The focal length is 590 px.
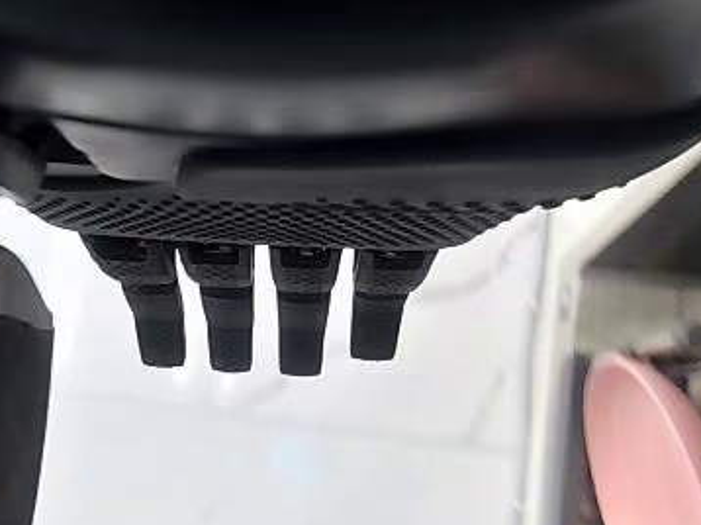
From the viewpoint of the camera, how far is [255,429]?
0.528m

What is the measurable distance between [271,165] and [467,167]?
0.021 meters

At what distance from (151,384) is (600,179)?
523mm

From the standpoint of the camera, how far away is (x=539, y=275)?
58.7 centimetres

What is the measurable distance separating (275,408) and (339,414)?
6.0 centimetres

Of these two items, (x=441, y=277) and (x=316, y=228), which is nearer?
(x=316, y=228)

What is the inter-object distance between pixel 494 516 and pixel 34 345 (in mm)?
534

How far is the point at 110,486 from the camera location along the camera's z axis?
0.506 meters

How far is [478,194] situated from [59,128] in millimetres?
45

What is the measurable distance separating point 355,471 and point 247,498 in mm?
102

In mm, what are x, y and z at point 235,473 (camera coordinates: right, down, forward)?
(-105, 194, 518)

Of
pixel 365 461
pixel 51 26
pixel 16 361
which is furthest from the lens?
pixel 365 461

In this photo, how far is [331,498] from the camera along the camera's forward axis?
520 mm

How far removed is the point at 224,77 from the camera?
0.177ft

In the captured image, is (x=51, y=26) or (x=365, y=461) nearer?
(x=51, y=26)

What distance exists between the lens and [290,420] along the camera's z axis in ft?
1.748

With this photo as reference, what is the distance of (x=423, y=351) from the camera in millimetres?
559

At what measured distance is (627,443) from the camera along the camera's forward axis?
0.352 meters

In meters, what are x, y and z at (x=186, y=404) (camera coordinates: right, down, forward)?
(-0.153, 0.133, 0.530)

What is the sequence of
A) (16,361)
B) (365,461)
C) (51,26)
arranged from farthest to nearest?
(365,461) → (16,361) → (51,26)

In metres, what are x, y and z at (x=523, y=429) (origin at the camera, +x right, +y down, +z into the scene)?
(0.158, 0.155, 0.550)

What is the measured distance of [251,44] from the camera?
2.03 inches

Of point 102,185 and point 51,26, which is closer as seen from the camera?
point 51,26
